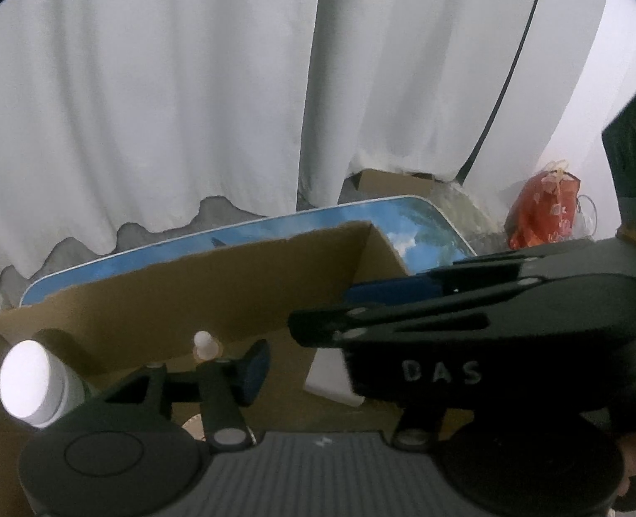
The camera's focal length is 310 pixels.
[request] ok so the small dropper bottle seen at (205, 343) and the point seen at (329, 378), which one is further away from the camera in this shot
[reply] the point seen at (329, 378)
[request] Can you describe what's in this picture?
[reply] A black gripper reaches over a cardboard box holding a white-capped container and a few other small items, with a blue patterned surface, pale curtains and a red bag behind it.
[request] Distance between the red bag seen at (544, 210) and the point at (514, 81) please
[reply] 0.526 m
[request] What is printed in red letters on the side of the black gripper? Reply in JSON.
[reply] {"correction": "The letters on the gripper are white or pale grey, not red.", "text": "DAS"}
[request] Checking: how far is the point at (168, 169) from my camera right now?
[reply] 0.805 m
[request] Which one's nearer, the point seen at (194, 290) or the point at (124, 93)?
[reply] the point seen at (194, 290)
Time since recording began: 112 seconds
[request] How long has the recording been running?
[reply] 112 seconds
